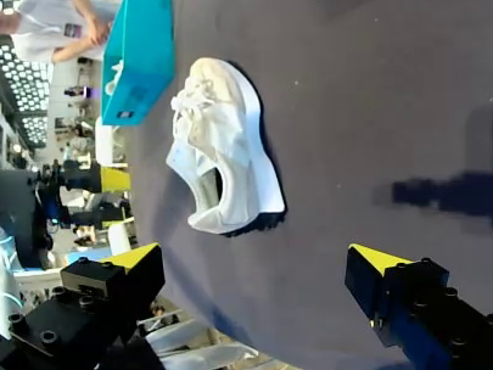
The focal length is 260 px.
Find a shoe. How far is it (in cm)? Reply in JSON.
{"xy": [228, 150], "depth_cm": 31.6}
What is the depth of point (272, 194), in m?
0.336
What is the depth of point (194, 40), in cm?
52.1
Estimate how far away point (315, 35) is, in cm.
29.1
